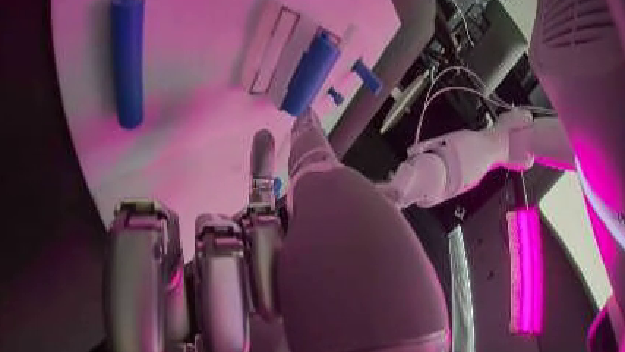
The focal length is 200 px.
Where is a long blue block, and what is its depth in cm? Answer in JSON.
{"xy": [311, 69], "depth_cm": 14.0}
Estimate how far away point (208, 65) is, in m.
0.104
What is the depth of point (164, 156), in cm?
12.5
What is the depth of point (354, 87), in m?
0.315
